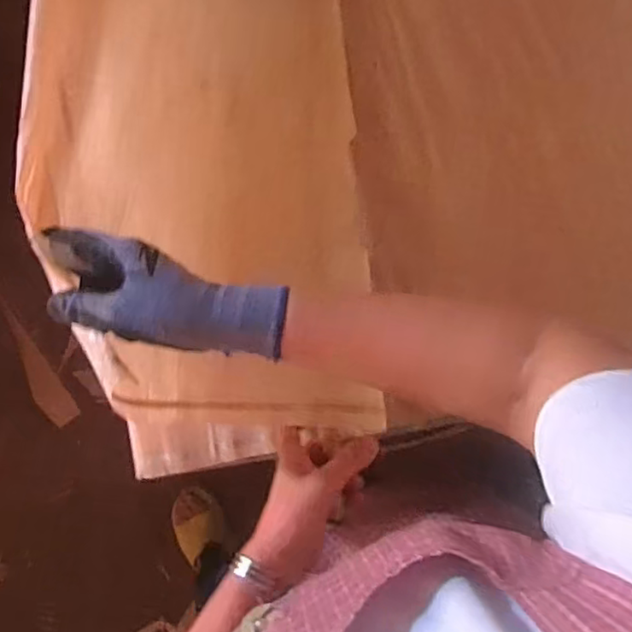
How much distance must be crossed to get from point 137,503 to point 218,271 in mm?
909

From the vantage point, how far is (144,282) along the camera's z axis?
40.8 centimetres

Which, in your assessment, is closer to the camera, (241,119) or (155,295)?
(155,295)

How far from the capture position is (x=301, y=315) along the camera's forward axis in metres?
0.580

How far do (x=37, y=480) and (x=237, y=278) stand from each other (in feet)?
3.132

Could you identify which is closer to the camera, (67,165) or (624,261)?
(67,165)

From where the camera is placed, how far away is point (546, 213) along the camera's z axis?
671 millimetres

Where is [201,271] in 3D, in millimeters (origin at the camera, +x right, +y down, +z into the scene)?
(-108, -42, 569)

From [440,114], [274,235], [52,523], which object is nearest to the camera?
[274,235]

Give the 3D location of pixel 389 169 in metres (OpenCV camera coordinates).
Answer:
(0.071, -0.151, 0.654)

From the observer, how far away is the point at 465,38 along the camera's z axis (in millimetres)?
673

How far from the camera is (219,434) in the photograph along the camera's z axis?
61.6 centimetres

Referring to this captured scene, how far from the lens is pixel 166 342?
0.406m

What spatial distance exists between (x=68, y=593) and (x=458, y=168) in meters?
1.179

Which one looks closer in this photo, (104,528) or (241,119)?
(241,119)

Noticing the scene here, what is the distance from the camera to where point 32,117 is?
1.441 ft

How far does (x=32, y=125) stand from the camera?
1.439 feet

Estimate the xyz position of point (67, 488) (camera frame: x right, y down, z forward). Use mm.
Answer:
(-542, 375, 1291)

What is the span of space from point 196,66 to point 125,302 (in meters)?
0.303

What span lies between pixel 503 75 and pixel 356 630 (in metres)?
0.578

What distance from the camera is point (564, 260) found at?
2.202 ft

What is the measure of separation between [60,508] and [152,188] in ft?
3.255

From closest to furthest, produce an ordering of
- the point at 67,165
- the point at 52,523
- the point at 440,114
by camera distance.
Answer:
the point at 67,165, the point at 440,114, the point at 52,523
